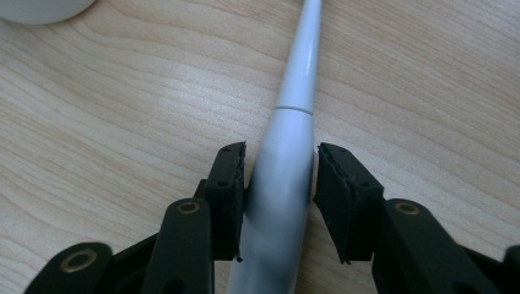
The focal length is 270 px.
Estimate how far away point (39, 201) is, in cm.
11.7
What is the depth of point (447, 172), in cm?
11.6
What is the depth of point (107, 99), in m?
0.12
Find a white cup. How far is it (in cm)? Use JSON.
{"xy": [53, 15], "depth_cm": 11.8}
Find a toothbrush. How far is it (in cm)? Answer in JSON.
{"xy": [263, 275], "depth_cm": 8.3}
